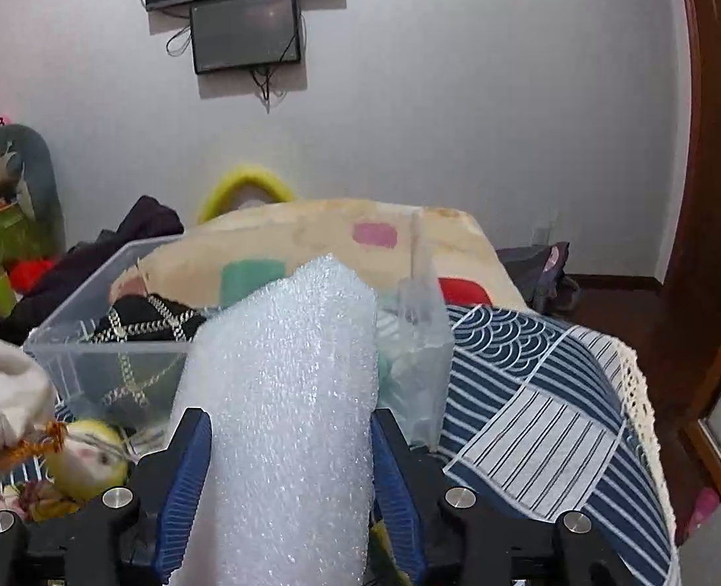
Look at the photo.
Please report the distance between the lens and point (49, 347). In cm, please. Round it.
Looks like 19cm.
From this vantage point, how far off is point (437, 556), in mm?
That's 64mm.
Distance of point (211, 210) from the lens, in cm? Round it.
Roughly 156cm.
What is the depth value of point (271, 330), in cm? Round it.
About 14cm from the camera.
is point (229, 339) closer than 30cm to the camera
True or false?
true
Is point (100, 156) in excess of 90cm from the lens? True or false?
true
